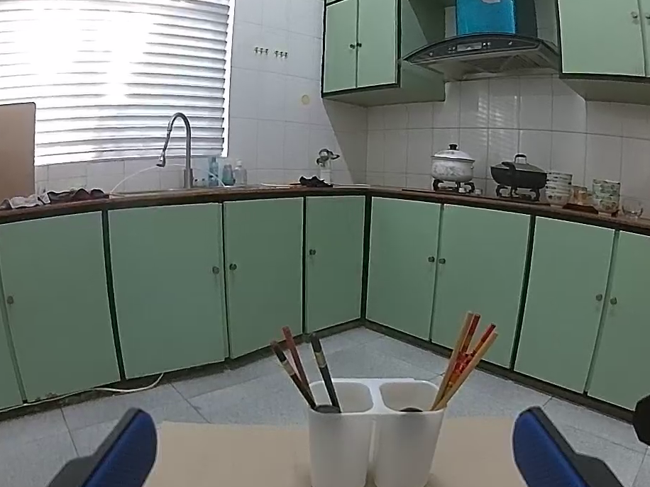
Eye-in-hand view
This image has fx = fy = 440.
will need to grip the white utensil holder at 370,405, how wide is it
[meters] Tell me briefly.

0.142 m

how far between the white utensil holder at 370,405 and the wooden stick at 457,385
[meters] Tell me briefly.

I'd say 0.102 m.

